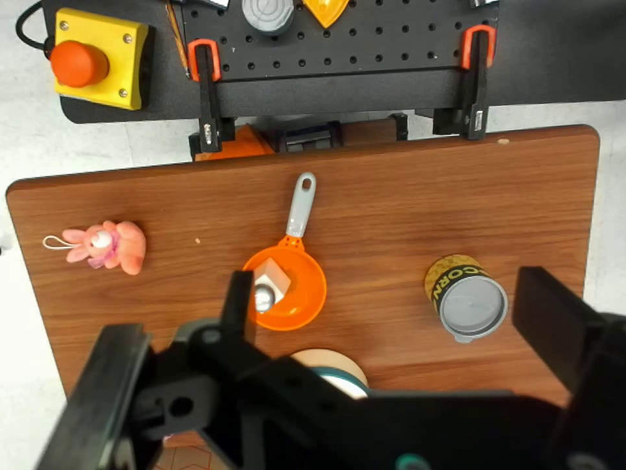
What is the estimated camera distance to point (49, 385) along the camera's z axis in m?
1.419

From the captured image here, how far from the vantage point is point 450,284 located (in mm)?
462

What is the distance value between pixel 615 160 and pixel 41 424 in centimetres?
180.9

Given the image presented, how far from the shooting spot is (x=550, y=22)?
48.0cm

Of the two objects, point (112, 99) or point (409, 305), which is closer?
point (112, 99)

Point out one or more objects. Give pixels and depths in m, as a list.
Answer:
- pot [334, 361]: 0.520 m

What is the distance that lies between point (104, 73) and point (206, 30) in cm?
10.6

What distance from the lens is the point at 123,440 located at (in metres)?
0.085

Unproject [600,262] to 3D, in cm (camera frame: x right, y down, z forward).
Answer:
(79.2, 7.6, 134.2)

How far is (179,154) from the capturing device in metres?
1.205

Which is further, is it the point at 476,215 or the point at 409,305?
the point at 409,305

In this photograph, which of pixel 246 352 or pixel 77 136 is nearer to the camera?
pixel 246 352

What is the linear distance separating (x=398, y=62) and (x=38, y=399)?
1491mm

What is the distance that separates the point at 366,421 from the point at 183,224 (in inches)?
17.23

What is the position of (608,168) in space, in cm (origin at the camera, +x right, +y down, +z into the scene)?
(76.0, -17.1, 125.2)

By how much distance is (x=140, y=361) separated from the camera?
0.102 m

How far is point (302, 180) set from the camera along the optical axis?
1.480 feet

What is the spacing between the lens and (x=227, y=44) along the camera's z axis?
469mm
